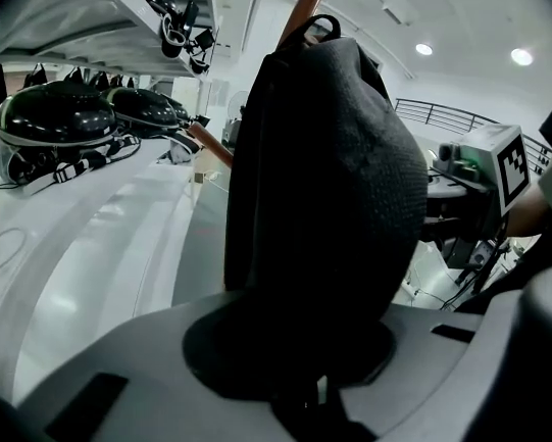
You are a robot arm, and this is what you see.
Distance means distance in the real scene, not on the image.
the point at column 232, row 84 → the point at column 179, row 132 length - 3.99 m
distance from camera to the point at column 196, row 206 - 1.51 m
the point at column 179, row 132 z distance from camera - 0.65 m
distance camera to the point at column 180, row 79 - 2.51 m
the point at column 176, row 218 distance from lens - 1.30 m
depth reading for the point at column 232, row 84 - 3.07 m
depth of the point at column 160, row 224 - 0.71 m
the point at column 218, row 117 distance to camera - 3.49 m
